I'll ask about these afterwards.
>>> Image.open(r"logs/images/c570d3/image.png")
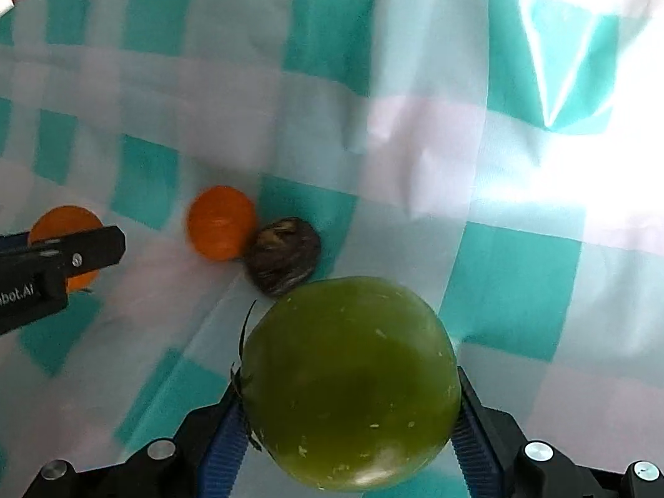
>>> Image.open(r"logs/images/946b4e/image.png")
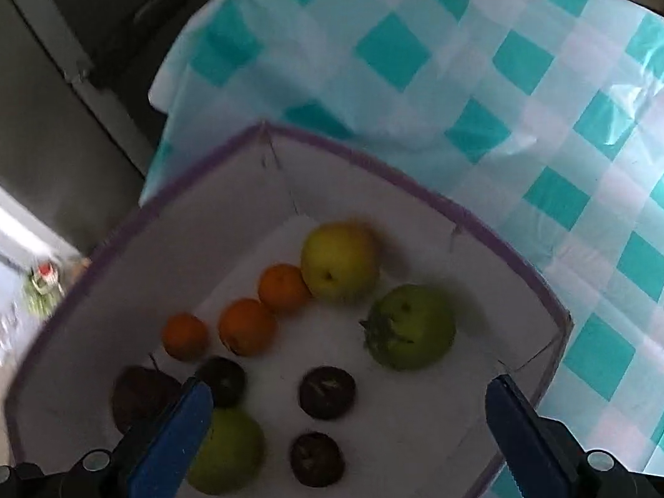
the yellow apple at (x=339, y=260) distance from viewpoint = 26.7 cm.
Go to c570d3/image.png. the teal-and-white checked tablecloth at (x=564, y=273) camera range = 14.7 cm.
